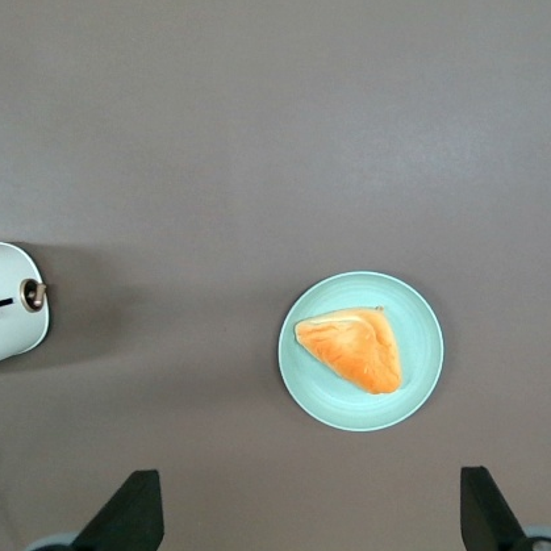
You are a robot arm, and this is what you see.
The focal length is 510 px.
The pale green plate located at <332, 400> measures 20 cm across.
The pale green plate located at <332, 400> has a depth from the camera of 63 cm.
